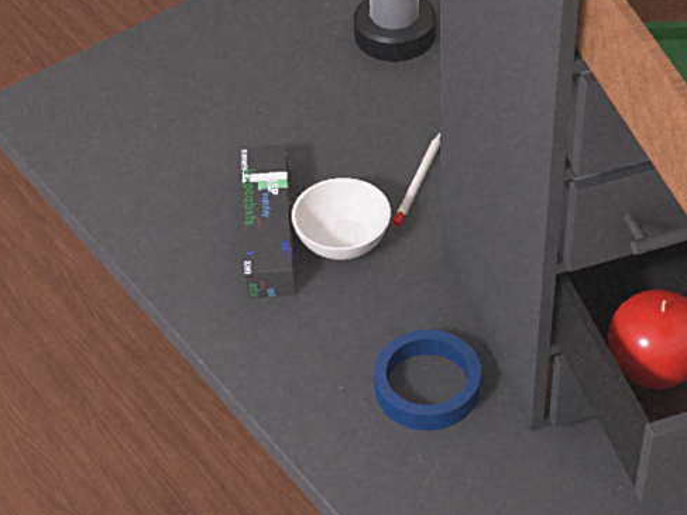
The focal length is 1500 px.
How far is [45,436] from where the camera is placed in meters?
2.30

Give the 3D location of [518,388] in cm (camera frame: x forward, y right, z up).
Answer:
(135.6, 15.8, -11.9)

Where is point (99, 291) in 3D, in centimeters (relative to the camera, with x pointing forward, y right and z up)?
(248.7, -40.3, -5.6)

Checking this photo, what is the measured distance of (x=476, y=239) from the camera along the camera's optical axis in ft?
4.46

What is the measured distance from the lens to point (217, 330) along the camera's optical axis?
57.10 inches

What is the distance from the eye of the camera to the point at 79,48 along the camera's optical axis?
290.2cm

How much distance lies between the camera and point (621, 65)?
970 mm

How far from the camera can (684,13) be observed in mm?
1054

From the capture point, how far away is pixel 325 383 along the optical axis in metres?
1.40

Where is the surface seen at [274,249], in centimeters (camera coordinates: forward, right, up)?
(146.4, -6.7, 0.8)

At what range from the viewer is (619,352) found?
119.9cm

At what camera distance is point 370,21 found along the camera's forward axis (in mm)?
1693

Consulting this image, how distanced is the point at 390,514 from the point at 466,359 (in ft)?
0.55
